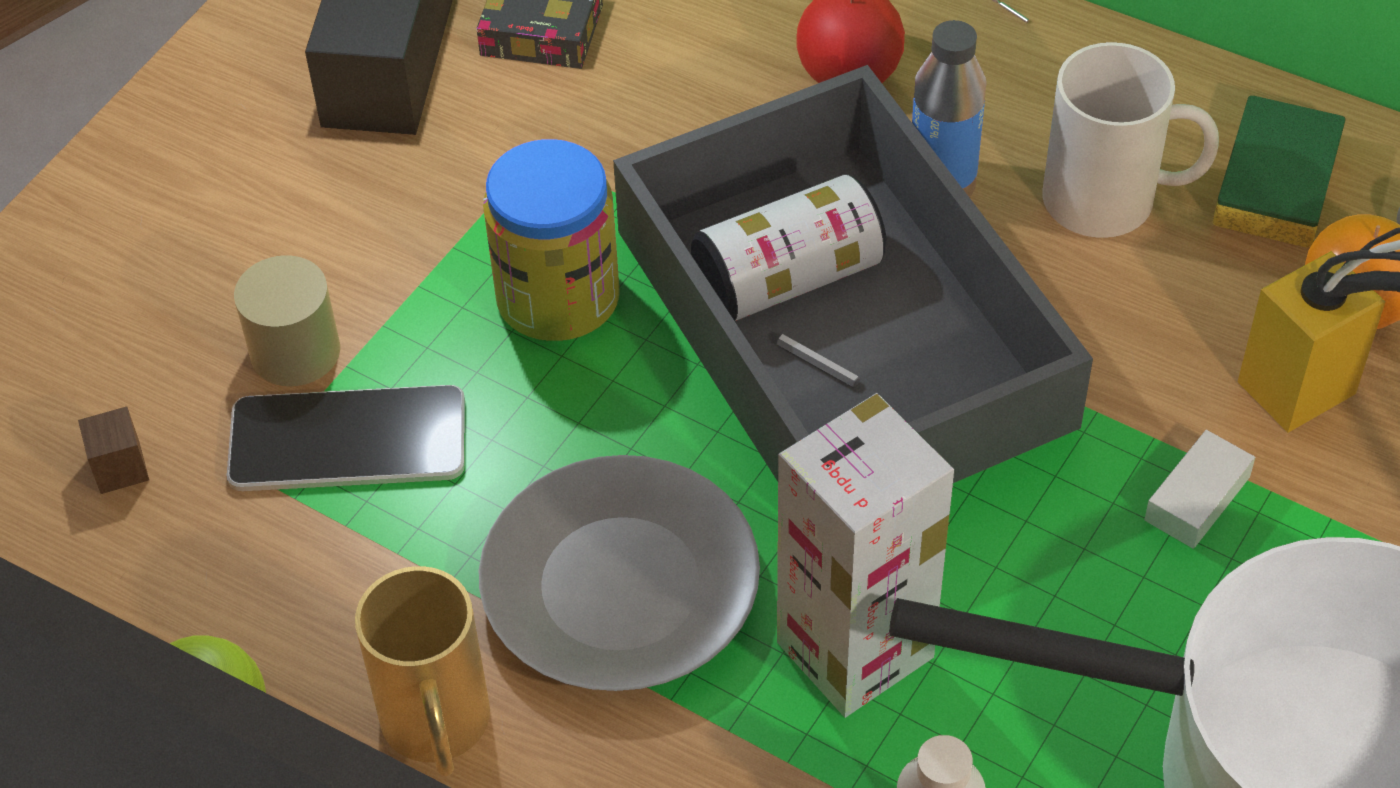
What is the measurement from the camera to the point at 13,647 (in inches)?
35.68

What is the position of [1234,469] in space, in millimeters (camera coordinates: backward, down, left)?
(-1554, 49, -345)

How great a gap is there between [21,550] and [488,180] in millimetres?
388

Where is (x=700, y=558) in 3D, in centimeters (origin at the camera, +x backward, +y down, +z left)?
(-154.2, 10.5, 0.0)

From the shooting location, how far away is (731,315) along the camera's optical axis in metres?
1.635

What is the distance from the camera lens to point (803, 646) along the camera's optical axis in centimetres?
147.1

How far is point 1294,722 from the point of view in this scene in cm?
146.2

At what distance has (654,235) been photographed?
1.635m

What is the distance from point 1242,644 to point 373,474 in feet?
1.861

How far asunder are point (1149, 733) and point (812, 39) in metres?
0.582

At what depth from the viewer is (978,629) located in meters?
1.352

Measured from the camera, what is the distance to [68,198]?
1.752 meters

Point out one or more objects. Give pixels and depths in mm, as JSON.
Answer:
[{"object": "phone", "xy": [347, 438], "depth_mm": 1603}]

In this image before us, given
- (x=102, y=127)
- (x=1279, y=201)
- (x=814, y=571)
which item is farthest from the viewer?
(x=102, y=127)

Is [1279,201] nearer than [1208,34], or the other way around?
[1279,201]

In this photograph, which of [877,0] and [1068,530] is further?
[877,0]

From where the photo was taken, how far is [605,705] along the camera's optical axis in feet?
4.869

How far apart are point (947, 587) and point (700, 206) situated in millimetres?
359
